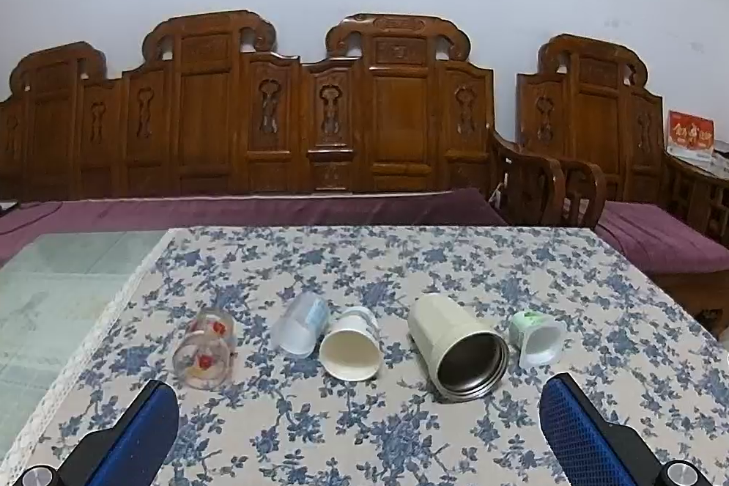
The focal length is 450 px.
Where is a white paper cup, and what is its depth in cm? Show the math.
Position in the image: (351, 350)
Opposite edges: (321, 344), (379, 344)
Size in the image = 379 − 321 = 58 px
Actual size ≈ 6.8 cm
Distance = focal length × actual size ÷ size in the image = 450 × 6.8 ÷ 58 = 52.8 cm
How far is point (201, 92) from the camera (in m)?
1.52
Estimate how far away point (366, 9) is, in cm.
147.9
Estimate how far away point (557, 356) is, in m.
0.55
